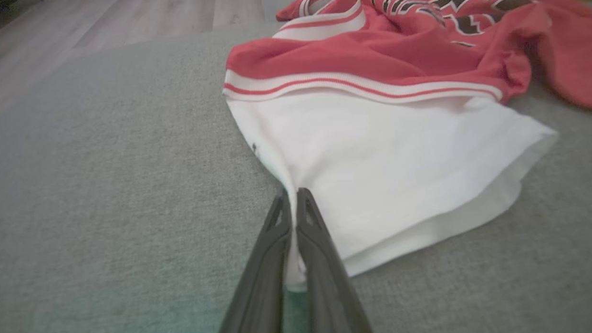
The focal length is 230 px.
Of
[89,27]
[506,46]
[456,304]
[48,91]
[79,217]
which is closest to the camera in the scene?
[456,304]

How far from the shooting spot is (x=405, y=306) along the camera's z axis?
8.2 cm

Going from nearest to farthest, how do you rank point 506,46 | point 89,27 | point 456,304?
1. point 456,304
2. point 506,46
3. point 89,27

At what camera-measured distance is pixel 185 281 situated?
0.090 m

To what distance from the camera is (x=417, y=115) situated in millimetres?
127

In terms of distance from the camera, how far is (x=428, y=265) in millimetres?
89

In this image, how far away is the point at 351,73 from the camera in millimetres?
144

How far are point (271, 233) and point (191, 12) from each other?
166.4cm

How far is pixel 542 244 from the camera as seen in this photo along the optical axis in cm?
9.1

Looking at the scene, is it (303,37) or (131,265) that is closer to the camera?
(131,265)

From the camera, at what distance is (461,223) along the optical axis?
0.312 feet

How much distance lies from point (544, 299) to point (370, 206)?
0.242 ft

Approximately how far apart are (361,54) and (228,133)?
0.092m

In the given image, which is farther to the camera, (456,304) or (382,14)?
(382,14)

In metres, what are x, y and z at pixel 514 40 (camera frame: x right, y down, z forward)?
(0.130, -0.075, 0.135)

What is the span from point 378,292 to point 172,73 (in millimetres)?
209

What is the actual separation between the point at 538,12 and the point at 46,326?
301 mm

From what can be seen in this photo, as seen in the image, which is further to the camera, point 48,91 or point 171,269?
point 48,91

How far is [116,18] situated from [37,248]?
181.0 centimetres

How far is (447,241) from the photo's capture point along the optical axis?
3.69 inches

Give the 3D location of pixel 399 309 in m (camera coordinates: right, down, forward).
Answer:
(0.038, 0.052, 0.082)

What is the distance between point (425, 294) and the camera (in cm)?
8.4

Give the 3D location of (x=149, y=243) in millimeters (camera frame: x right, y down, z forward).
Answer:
(-65, 34, 100)
